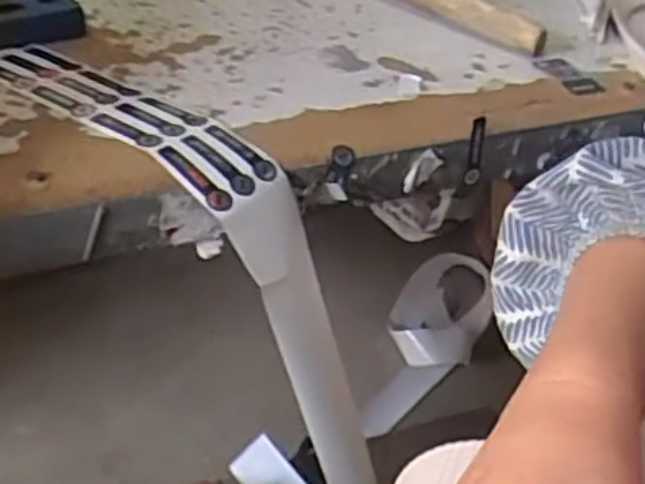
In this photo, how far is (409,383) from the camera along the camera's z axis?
129.6 centimetres

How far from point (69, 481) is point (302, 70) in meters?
0.75

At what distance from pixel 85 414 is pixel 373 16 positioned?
80.2 cm

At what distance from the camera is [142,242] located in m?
0.48

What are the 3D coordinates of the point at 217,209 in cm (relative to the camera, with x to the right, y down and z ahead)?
(-6.0, -1.9, 47.0)

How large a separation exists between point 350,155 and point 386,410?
0.80 meters

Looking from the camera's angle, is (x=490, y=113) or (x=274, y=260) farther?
(x=490, y=113)

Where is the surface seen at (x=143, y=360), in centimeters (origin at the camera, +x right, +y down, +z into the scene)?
(-27.7, 18.4, 126.8)

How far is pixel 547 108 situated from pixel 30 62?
0.38 metres

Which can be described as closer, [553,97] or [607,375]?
[607,375]

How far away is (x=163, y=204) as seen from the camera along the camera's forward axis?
0.48m

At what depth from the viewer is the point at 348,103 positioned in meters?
0.56

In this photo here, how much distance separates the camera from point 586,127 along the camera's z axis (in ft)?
1.98

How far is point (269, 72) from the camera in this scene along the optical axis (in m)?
0.59

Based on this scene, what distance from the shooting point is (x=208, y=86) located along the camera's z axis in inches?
22.15

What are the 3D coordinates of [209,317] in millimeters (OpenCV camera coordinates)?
(-177, 118, 1281)

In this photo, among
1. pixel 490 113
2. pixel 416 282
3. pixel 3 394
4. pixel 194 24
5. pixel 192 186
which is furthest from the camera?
pixel 416 282

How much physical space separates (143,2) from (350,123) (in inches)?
10.42

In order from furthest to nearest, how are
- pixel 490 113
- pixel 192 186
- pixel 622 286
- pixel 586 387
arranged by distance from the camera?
pixel 490 113 > pixel 192 186 > pixel 622 286 > pixel 586 387

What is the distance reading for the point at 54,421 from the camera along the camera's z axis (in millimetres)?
1206

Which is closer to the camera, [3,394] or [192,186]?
[192,186]

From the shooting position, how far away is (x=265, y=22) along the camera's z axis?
671mm

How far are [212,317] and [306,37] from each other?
0.71 m
